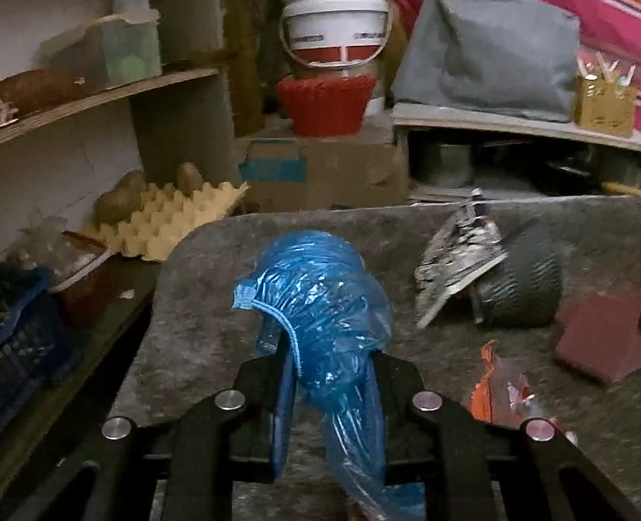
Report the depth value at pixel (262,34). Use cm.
Estimated at 93.9 cm.
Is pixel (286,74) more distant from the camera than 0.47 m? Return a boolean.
true
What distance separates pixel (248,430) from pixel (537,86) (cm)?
About 95.6 cm.
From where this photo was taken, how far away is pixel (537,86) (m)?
I'd say 0.719 m.
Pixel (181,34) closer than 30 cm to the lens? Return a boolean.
false
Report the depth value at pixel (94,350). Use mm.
Roughly 425 mm.
